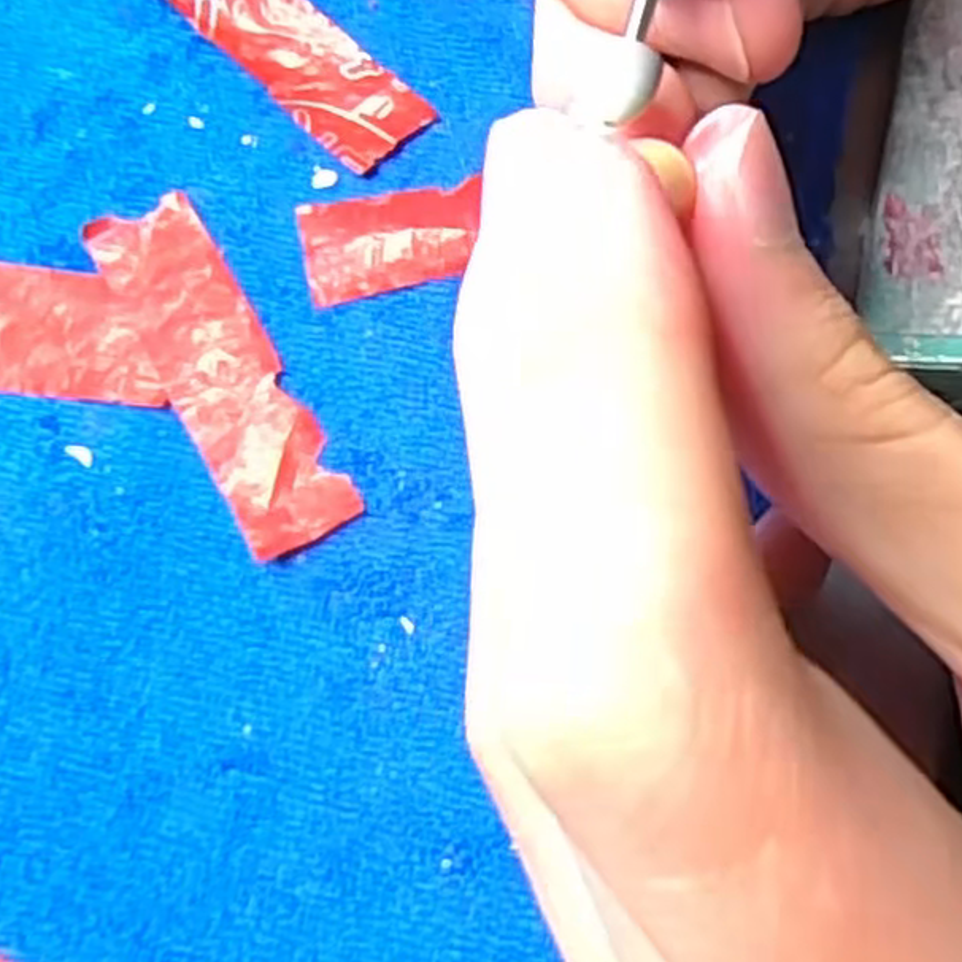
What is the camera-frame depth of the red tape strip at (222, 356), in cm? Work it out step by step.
Edge pixels: (131, 220), (315, 544)
Actual size parallel to the image plane ~ 5.3 cm
Apparent size = sqrt((315 - 131)**2 + (544 - 220)**2) = 373 px
Focal length ~ 1120 px
Distance = focal length * actual size / apparent size = 1120 * 5.3 / 373 = 15.9 cm
